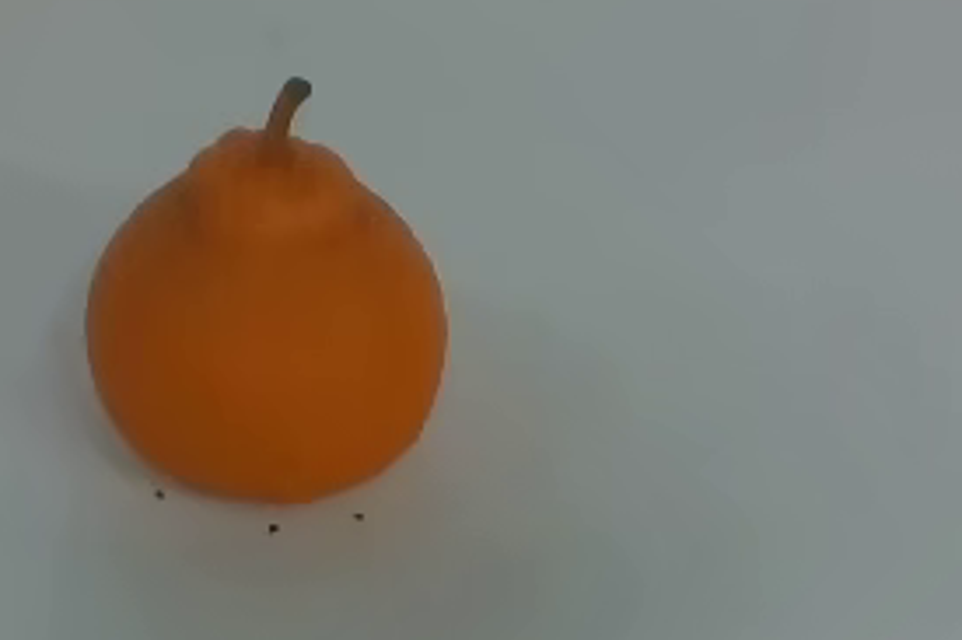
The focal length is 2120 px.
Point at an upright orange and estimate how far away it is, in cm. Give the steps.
Pixel: (264, 333)
Edge pixels: (161, 189), (371, 482)
Apparent size = sqrt((371 - 161)**2 + (482 - 189)**2) = 360 px
Physical size ~ 8.1 cm
Distance from the camera = focal length * physical size / apparent size = 2120 * 8.1 / 360 = 47.7 cm
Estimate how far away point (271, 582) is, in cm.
48.3
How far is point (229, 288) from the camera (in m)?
0.452
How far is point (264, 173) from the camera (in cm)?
45.3
